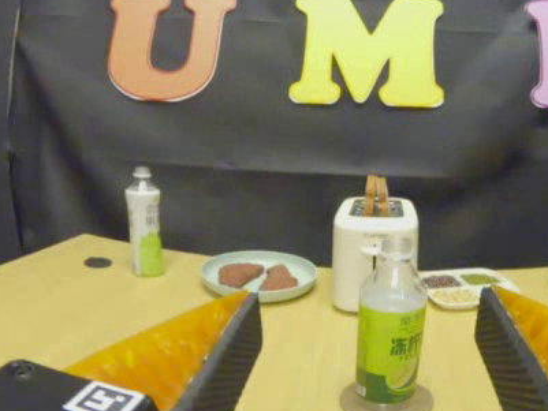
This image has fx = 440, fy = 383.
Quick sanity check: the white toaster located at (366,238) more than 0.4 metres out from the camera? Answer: Yes.
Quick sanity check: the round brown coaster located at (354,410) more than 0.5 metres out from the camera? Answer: No.
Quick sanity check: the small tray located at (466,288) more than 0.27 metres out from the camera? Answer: Yes.
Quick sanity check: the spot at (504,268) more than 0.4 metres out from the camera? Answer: Yes.
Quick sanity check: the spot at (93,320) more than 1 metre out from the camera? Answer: No.
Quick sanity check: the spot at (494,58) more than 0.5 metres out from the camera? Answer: Yes.
